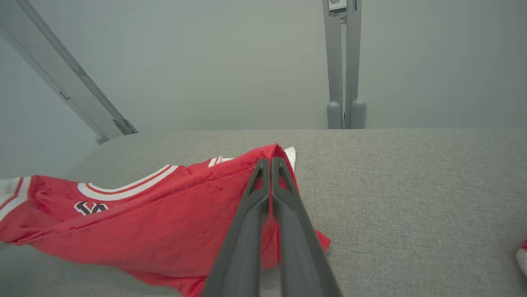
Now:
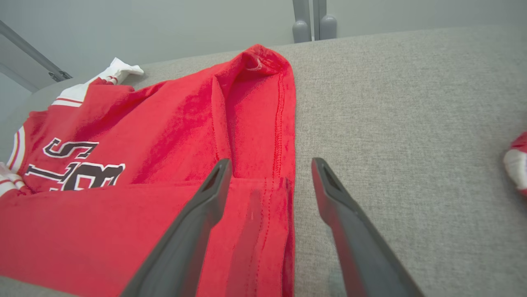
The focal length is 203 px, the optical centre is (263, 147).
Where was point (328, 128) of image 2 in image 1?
[372, 213]
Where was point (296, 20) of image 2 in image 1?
[330, 101]
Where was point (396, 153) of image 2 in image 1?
[429, 241]
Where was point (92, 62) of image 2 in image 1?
[152, 116]
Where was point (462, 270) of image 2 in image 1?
out of view
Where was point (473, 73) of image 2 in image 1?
[489, 177]
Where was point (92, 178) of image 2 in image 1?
hidden
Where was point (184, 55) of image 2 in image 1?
[231, 119]
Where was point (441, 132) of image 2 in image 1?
[465, 227]
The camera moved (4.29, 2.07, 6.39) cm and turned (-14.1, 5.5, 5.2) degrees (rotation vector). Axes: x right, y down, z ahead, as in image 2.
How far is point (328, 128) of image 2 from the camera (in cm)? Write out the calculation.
Match in image 1: (372, 213)
Lens distortion: small
Corrected for the turn = (372, 213) rotated by (14.1, -5.5, -5.2) degrees = (347, 151)
Shift in y = 151 − 128 = 23 px
Pixels from centre = 151 − 147 = 4 px
Depth = (focal length × move down − pixels from centre × move ahead) / shift = (203 × 2.07 − 4 × 6.39) / 23 = (420.21 − 25.56) / 23 = 394.65 / 23 = 17.2 cm
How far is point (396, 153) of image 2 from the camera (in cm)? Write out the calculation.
Match in image 1: (429, 241)
Lens distortion: too large to triangulate
Estimated depth ≈ 14.4 cm
